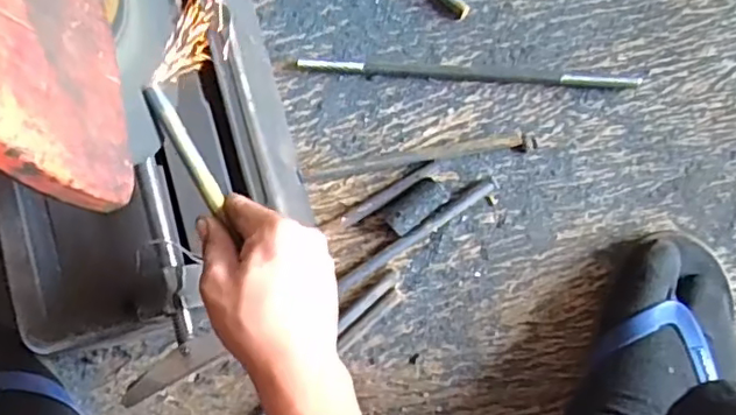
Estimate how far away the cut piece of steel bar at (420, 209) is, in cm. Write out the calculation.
Opposite edges: (389, 227), (443, 183)
Physical size: about 6.1 cm
Apparent size = sqrt((443 - 389)^2 + (227 - 183)^2) = 70 px
Focal length: about 650 px
Distance = focal length * physical size / apparent size = 650 * 6.1 / 70 = 56.6 cm
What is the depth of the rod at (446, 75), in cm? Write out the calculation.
Opposite edges: (294, 64), (642, 83)
Physical size: about 31.3 cm
Apparent size = sqrt((642 - 294)^2 + (83 - 64)^2) = 349 px
Distance = focal length * physical size / apparent size = 650 * 31.3 / 349 = 58.3 cm
